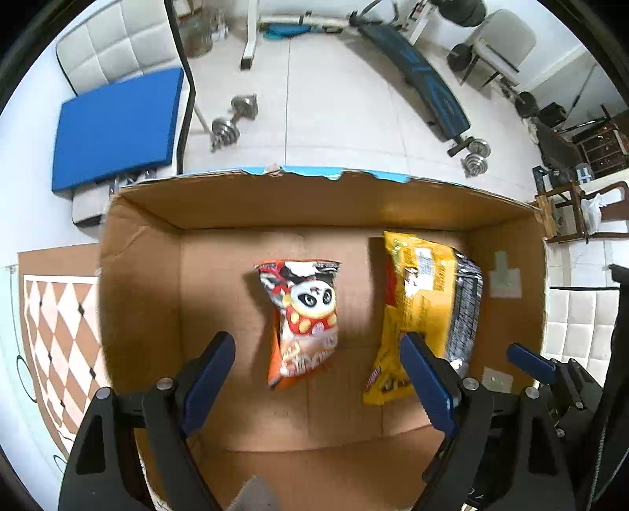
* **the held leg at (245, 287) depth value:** No held leg in this image.
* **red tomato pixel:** Not in frame.
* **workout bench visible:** Yes.
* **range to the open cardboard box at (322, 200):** 15.0 centimeters.
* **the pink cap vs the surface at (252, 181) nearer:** No pink cap in view.
